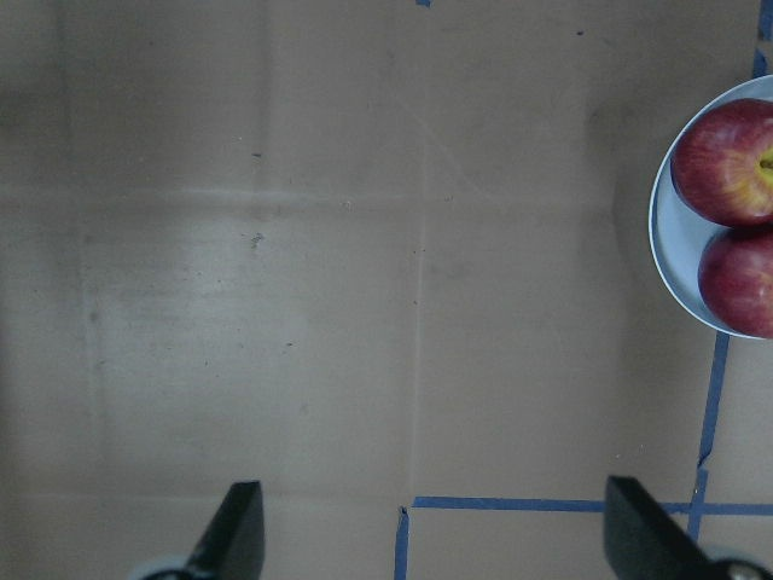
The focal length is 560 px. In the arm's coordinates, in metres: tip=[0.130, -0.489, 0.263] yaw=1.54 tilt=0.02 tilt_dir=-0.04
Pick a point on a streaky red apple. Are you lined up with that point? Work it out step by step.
Streaky red apple: at (722, 154)
Where the gripper would land: (408, 325)
Error right in the image: about 0.185 m
Error up in the image: about 0.112 m
Image right, in the arm's axes = (cos(yaw), sin(yaw)) = (cos(1.54), sin(1.54)) = (0.031, 1.000)
Image up, in the arm's axes = (-sin(yaw), cos(yaw)) = (-1.000, 0.031)
Move = error right * image right + error up * image up = 0.185 * (0.031, 1.000) + 0.112 * (-1.000, 0.031) = (-0.106, 0.188) m
New position = tip + move = (0.130, -0.489) + (-0.106, 0.188) = (0.024, -0.301) m
Distance to move = sqrt((-0.106)^2 + 0.188^2) = 0.216 m
Lined up (within 0.02 m)? 0.216 >= 0.02, so no
